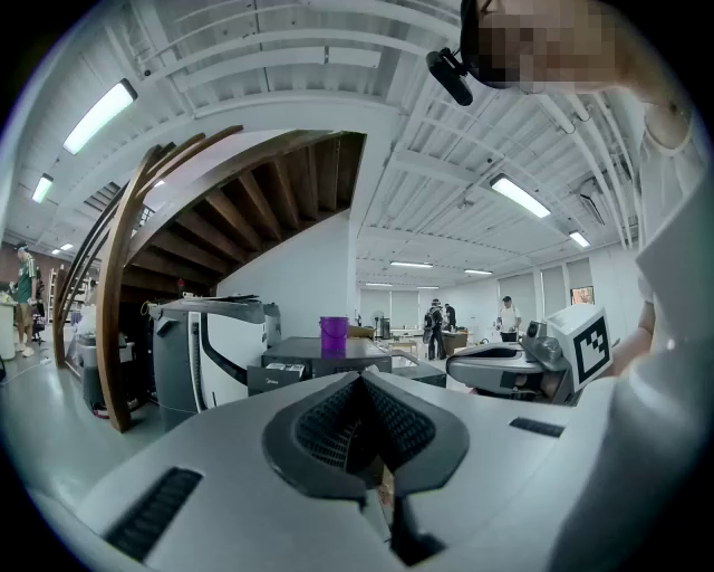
Compared with pixel <205, 323>, is pixel <450, 343> closer to the camera?
Answer:
No
How far into the scene is pixel <315, 279>, counting from the camera?
Answer:
2.17 m
Judge whether the machine at <325, 361> lies more than 0.4 m away from the camera.
Answer:
Yes
the depth at pixel <478, 267>?
Answer:
4.45 m
